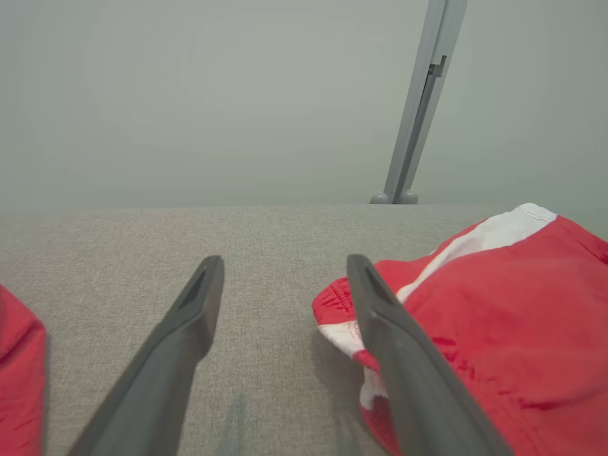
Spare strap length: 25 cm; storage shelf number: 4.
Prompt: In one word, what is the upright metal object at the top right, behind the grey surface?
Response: Post

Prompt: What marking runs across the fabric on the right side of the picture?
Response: A white stripe runs across the red fabric.

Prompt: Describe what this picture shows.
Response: Two dark gripper fingers reach over a speckled grey surface with red fabric on both sides, and a metal post stands by a pale wall behind it.

Prompt: How far from the camera would you say pixel 320,33 is in mm?
Response: It's roughly 504 millimeters from the lens.

Prompt: how far away is pixel 230,21 from the camera in this shot
I need it in mm.
Response: Roughly 475 millimeters.

Prompt: Tell me if the grey post located at 419,107 is nearer to the camera than 1000 millimeters. (yes/no)
Response: Yes.

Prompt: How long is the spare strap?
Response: 25 cm

